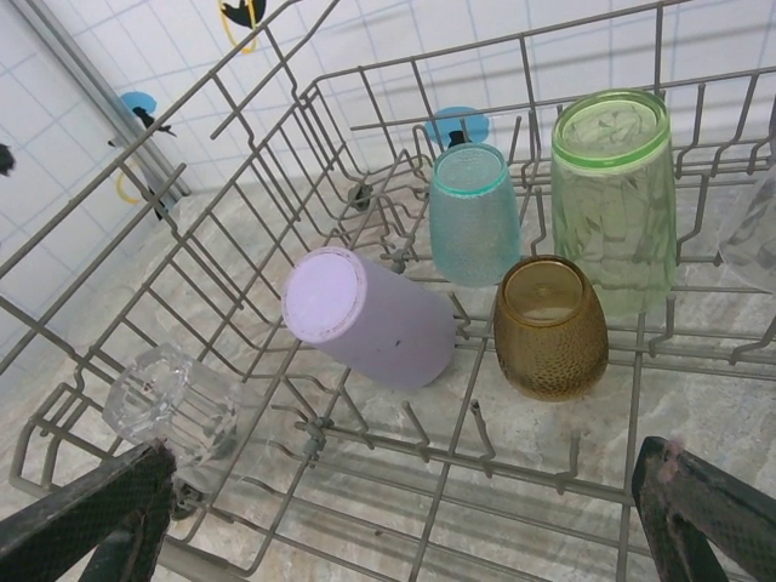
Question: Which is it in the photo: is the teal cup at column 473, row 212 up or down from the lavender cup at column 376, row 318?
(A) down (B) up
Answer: (B)

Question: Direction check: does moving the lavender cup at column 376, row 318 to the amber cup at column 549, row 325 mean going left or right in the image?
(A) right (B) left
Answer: (A)

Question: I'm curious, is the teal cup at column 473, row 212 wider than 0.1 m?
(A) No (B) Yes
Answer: (A)

